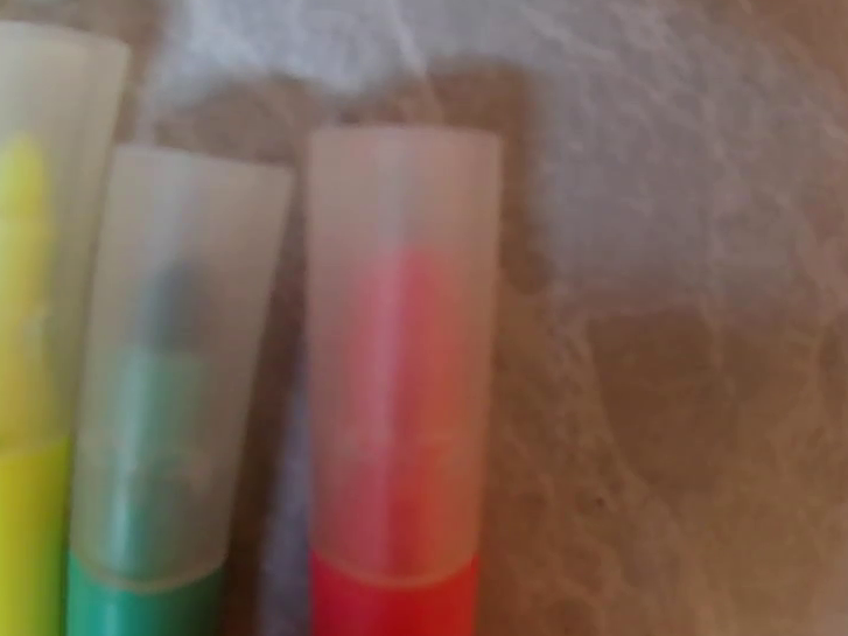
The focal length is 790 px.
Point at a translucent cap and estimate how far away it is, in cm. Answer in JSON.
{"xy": [403, 214], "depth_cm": 5.5}
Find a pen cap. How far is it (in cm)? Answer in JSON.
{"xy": [35, 98], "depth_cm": 5.5}
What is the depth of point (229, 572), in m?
0.077
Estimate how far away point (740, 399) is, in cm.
7.0
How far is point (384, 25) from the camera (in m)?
0.060
